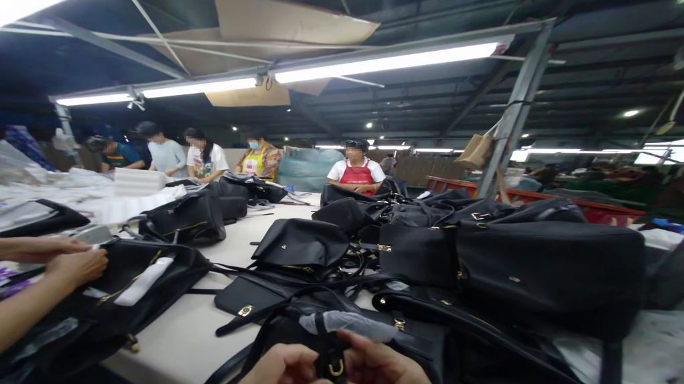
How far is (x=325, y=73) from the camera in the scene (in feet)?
4.383

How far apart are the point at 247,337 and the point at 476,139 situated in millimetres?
1456

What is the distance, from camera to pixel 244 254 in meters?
0.665

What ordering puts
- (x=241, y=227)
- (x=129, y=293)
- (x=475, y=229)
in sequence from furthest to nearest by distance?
1. (x=241, y=227)
2. (x=475, y=229)
3. (x=129, y=293)

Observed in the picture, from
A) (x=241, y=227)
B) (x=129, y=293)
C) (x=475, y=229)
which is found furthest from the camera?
(x=241, y=227)

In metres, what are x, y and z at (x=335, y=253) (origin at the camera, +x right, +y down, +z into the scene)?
(-0.022, 0.254, 0.637)

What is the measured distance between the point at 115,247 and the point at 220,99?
171.6cm

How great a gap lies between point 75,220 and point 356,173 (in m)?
1.766

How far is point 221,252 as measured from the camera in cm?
67.4

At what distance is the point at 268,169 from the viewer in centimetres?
190.5

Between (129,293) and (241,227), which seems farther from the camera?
(241,227)

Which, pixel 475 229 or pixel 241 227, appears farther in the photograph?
pixel 241 227

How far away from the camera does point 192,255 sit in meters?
0.448

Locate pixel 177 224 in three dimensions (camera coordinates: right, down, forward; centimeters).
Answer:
(-59.3, 15.6, 66.5)

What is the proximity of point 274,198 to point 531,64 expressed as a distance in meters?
1.511

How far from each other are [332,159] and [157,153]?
87.36 inches

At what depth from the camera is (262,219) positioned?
1.043 metres

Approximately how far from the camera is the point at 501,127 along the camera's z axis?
126.3 centimetres

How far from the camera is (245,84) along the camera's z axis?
4.767 ft

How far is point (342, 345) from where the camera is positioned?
229 mm

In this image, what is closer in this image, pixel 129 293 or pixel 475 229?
pixel 129 293

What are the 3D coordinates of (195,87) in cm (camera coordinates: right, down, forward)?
(-112.6, -106.8, 153.4)

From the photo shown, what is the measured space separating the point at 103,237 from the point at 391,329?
99.5 cm
